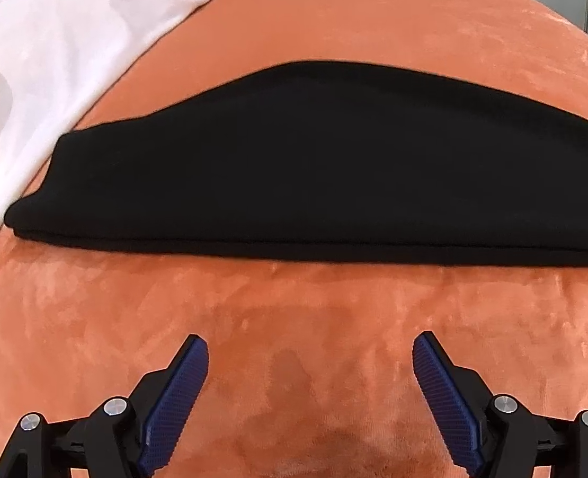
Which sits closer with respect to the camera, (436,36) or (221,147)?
(221,147)

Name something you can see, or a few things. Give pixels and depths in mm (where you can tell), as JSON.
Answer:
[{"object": "orange plush bed cover", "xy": [310, 454], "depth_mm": 135}, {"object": "white sheet", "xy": [61, 35]}]

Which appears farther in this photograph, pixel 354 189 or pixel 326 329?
pixel 354 189

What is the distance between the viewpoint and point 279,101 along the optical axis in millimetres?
276

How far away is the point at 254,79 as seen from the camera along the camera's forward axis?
30.6 centimetres

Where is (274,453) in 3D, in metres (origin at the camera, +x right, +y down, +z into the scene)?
(-0.011, 0.105, 0.137)

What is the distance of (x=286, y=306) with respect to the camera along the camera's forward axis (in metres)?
0.187

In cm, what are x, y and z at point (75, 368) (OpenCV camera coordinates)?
(-15.6, 8.8, 18.1)

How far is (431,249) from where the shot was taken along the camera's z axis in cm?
18.3

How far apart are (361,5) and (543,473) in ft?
2.630

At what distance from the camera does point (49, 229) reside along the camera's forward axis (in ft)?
0.833

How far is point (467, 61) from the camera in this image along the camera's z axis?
0.358 metres

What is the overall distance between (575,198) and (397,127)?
0.149m

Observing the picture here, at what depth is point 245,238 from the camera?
8.15 inches

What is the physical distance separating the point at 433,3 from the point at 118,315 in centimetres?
83.2

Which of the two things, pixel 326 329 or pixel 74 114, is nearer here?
pixel 326 329

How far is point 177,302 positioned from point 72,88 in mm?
517

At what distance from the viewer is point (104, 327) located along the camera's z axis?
0.198 metres
